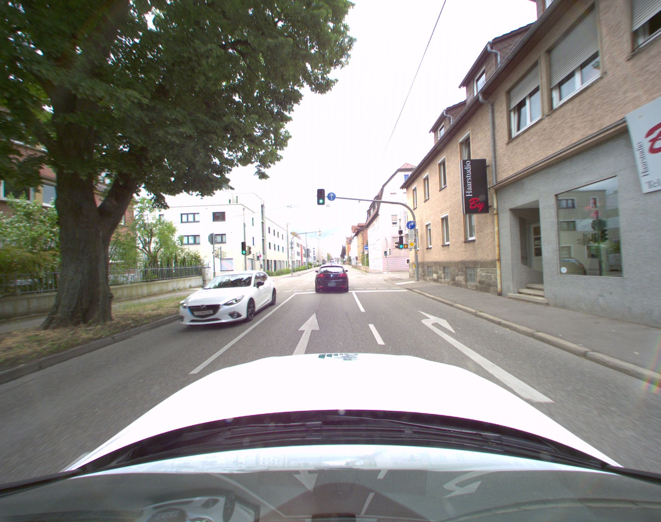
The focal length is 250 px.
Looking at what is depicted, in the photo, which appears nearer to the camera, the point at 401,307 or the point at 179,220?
the point at 401,307

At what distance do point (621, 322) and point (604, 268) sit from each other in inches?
55.9

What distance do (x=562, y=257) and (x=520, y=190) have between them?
2.29 meters

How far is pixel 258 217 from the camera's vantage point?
1545 inches

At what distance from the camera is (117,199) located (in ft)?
21.9

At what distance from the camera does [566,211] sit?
680 centimetres

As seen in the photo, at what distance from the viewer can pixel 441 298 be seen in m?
9.11

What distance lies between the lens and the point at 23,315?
315 inches

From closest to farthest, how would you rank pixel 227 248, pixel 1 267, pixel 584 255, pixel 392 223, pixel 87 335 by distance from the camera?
pixel 87 335 → pixel 584 255 → pixel 1 267 → pixel 227 248 → pixel 392 223

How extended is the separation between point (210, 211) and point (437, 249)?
95.1ft

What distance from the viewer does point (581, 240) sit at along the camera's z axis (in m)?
6.83

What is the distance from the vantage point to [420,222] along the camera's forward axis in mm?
16821

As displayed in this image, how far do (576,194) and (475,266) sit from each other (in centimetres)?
406

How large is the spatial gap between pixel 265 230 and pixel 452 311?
39143 millimetres

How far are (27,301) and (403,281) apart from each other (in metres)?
17.5

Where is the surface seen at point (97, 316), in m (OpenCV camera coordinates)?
(-5.74, 1.35, 5.97)

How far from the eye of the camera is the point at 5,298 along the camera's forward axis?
306 inches

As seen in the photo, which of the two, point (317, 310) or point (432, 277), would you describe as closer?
point (317, 310)

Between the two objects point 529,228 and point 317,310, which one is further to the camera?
point 529,228

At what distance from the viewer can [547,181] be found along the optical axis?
6677 millimetres

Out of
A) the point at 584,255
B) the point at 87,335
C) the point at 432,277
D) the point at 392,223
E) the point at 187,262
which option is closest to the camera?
the point at 87,335

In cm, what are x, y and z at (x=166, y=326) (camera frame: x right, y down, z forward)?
(-476, 187, 699)

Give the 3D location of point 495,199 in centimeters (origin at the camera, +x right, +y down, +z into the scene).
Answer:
(567, -210, 876)
